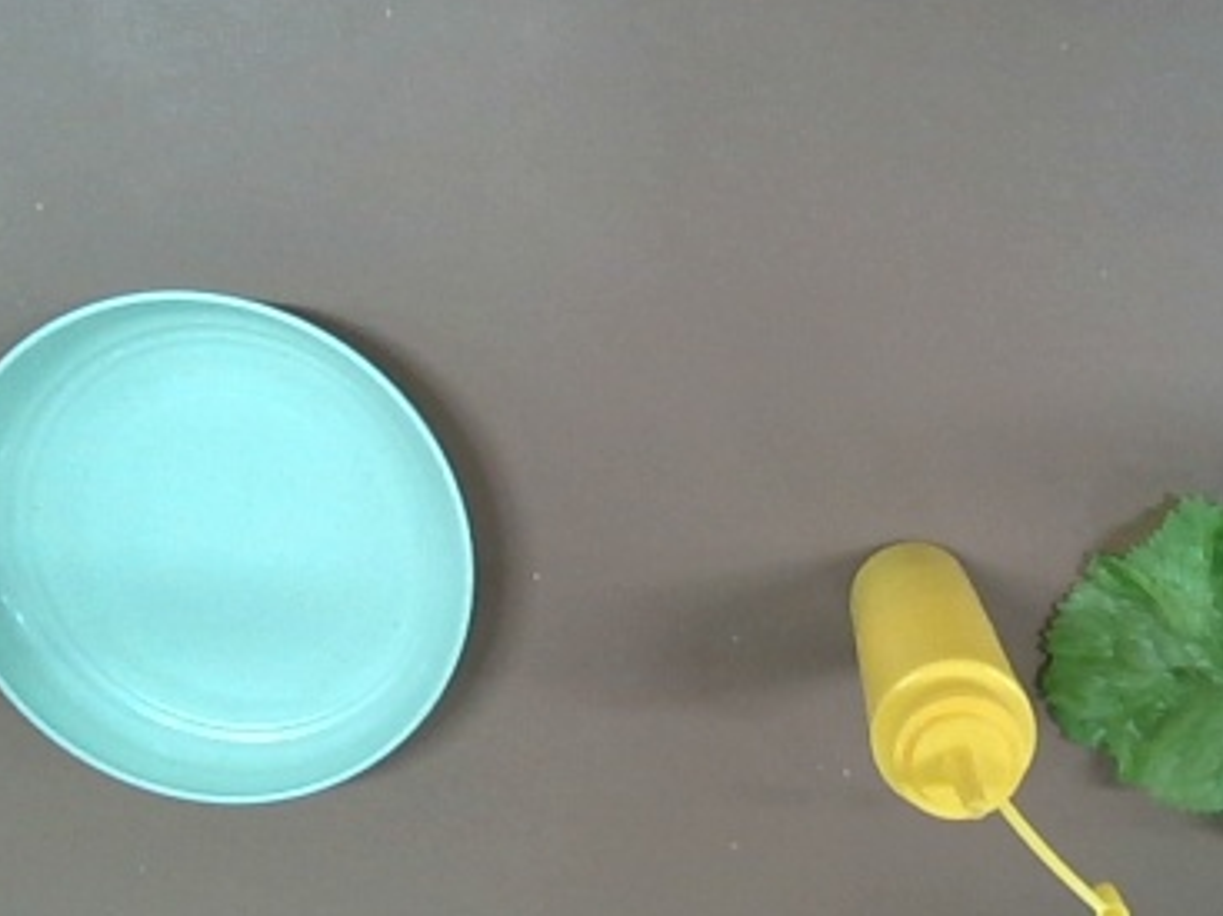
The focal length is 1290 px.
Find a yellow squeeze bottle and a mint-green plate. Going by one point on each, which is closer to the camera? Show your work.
Yellow squeeze bottle: pixel (951, 721), depth ≈ 36.0 cm
Mint-green plate: pixel (211, 551), depth ≈ 49.4 cm
Depths: 36.0 < 49.4
Closer to the camera: yellow squeeze bottle
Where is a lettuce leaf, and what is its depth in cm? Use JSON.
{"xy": [1204, 651], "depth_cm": 49.9}
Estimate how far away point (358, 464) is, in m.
0.483
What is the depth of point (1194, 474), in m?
0.491
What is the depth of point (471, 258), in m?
0.471
